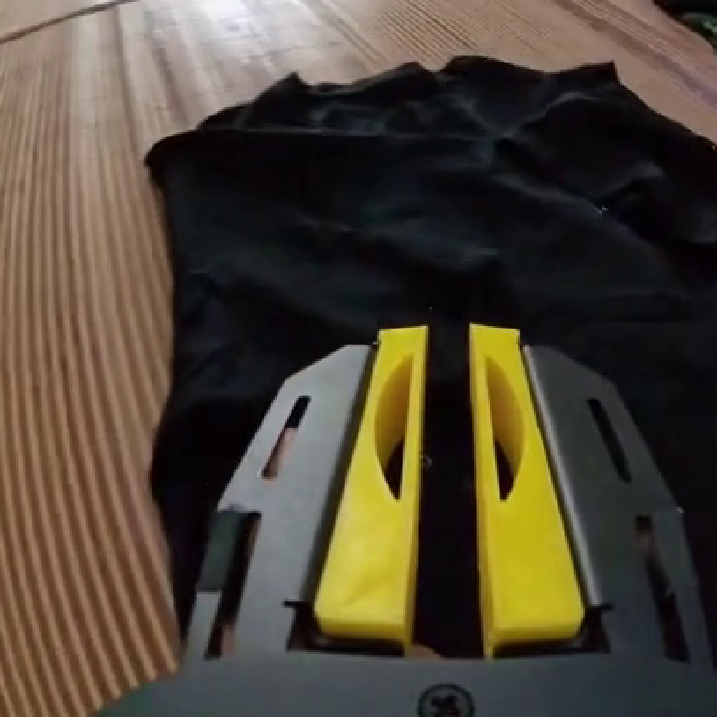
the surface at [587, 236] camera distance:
0.361 m
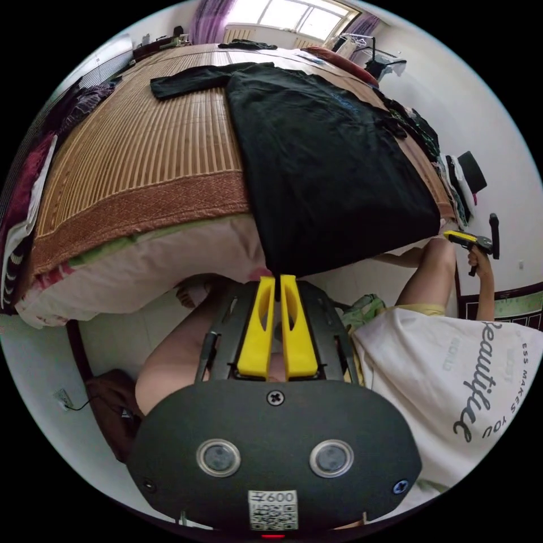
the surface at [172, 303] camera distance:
0.646 m
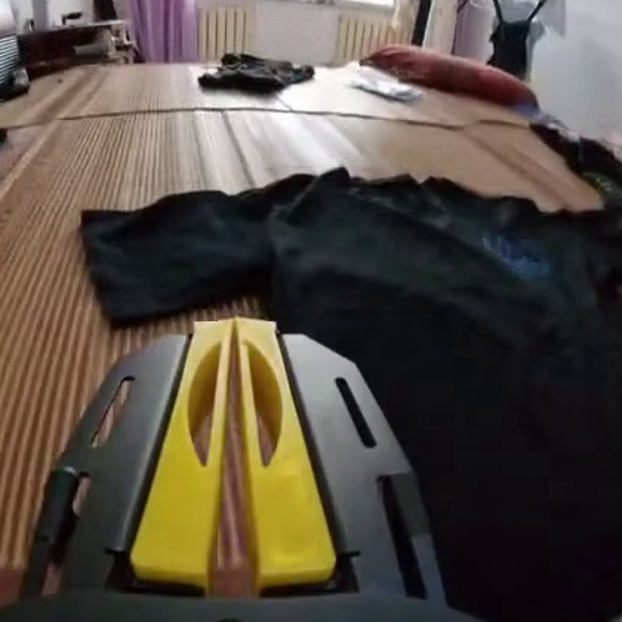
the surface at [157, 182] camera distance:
0.751 m
